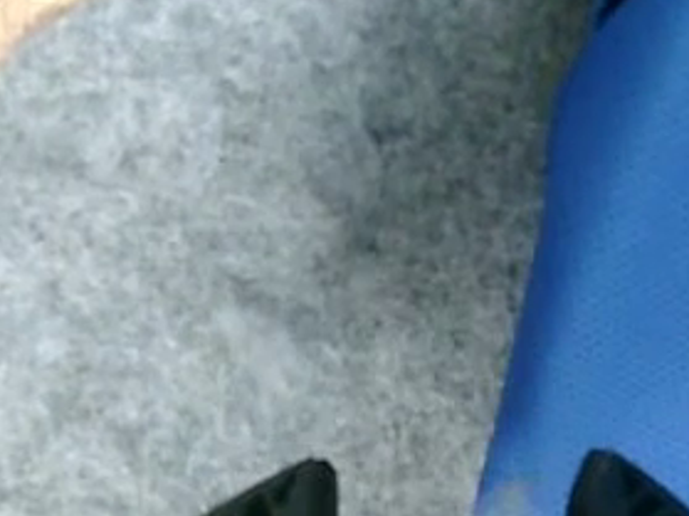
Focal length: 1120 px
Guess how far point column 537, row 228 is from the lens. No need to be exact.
roughly 155 mm
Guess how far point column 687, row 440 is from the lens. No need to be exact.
roughly 146 mm
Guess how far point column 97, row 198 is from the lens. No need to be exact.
roughly 152 mm
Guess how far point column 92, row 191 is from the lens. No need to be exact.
roughly 152 mm
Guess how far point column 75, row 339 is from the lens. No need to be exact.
roughly 153 mm
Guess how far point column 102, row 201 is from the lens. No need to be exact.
roughly 152 mm
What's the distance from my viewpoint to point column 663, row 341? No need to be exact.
roughly 143 mm
